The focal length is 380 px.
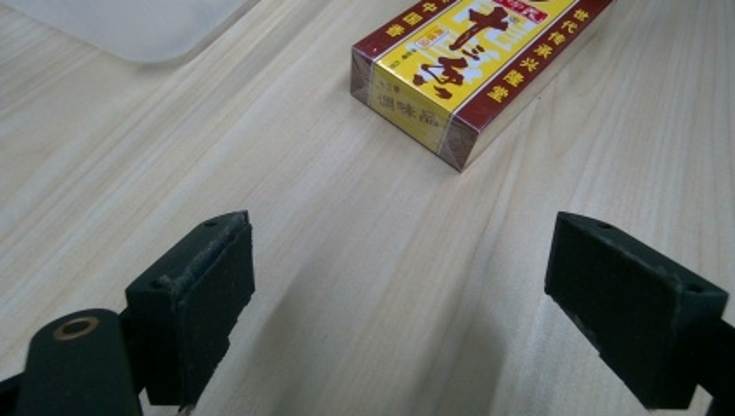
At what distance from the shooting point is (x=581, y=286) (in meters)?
0.083

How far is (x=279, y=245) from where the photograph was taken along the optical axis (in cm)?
12.6

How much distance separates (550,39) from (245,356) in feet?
0.523

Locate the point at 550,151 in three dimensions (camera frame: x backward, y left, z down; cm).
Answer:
(-15.1, -7.4, -2.3)

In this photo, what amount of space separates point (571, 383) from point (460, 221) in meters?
0.059

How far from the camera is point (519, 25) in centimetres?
15.1

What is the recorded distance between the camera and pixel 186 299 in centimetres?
6.2

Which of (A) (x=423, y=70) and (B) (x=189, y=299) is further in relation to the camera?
(A) (x=423, y=70)

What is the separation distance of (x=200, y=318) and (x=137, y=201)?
3.31 inches

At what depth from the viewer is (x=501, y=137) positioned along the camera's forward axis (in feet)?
0.503

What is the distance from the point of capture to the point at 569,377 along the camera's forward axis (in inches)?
4.34

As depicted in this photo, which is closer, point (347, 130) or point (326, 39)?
point (347, 130)

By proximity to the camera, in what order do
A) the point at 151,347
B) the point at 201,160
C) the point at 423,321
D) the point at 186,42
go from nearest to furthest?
the point at 151,347
the point at 423,321
the point at 201,160
the point at 186,42

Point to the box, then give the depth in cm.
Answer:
[472,65], 13.9 cm

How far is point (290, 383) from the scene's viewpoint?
0.106 m

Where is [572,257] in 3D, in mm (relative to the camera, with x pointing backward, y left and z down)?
(-85, -47, 11)

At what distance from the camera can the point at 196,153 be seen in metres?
0.142

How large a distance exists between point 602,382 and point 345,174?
0.105 metres
